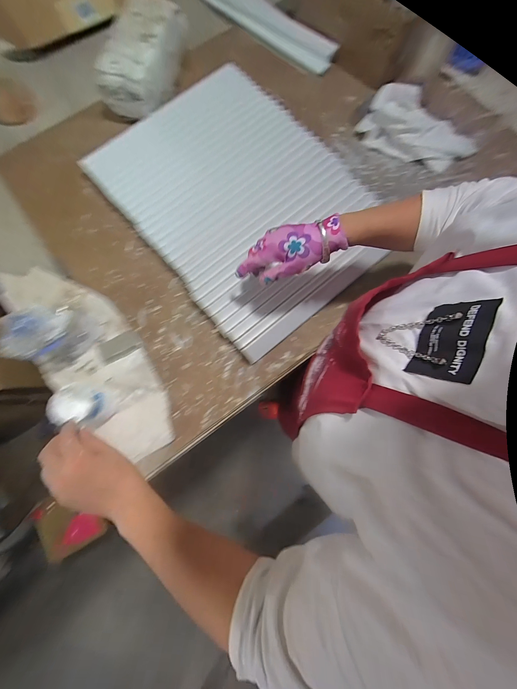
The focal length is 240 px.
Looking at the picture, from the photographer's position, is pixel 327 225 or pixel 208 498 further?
pixel 208 498

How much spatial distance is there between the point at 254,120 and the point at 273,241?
1.185 feet

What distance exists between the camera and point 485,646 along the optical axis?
0.108m

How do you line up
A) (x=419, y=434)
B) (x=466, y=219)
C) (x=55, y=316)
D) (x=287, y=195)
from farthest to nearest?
(x=287, y=195) → (x=55, y=316) → (x=466, y=219) → (x=419, y=434)

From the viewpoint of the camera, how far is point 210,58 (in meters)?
0.617

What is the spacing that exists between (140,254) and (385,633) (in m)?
0.646

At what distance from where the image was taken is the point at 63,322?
17.28 inches

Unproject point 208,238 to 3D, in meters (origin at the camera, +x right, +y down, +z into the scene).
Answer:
(-0.106, -0.224, 0.518)

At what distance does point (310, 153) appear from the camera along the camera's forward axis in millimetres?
520

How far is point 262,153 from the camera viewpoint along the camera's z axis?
20.88 inches

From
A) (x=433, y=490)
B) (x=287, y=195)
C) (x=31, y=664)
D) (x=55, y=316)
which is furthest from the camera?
(x=31, y=664)

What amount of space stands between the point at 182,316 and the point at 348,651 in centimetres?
49.2

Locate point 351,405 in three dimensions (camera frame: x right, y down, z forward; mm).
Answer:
(90, 58, 236)

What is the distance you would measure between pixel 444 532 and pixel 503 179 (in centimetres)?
37.8

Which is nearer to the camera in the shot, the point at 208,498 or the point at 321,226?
the point at 321,226

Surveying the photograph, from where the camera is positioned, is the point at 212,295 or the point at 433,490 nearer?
the point at 433,490

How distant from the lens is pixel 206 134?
55.5 cm

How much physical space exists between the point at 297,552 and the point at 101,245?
2.197 ft

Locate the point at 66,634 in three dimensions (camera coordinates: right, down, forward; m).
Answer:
(-0.946, 1.433, 1.209)

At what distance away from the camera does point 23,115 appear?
0.652 meters

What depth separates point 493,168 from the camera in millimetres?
556

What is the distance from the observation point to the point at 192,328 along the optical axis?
0.510 m

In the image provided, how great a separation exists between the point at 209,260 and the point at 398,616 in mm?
523
